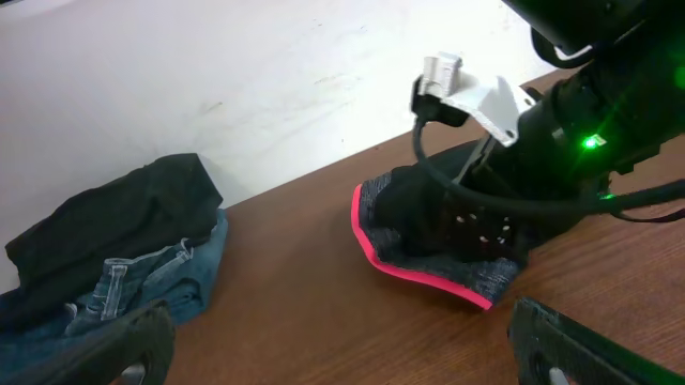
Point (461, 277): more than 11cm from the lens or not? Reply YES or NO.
YES

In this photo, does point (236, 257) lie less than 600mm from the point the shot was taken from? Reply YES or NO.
YES

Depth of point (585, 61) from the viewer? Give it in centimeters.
approx. 18.4cm

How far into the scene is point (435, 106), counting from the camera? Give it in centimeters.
approx. 23.5cm

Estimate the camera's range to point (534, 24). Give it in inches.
approx. 6.9in

